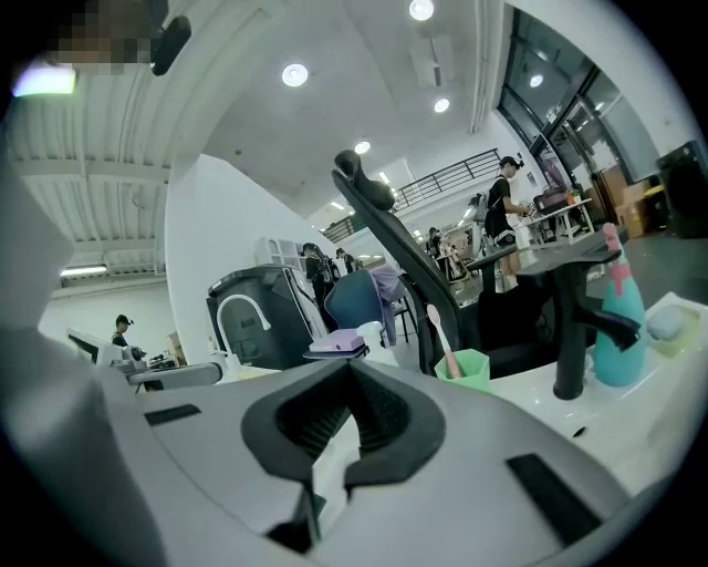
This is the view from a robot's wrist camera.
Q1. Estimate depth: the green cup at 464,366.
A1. Approximately 0.19 metres.

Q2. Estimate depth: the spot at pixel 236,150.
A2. Approximately 3.37 metres.

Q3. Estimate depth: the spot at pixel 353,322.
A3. Approximately 1.09 metres.

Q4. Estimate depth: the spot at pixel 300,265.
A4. Approximately 2.90 metres.

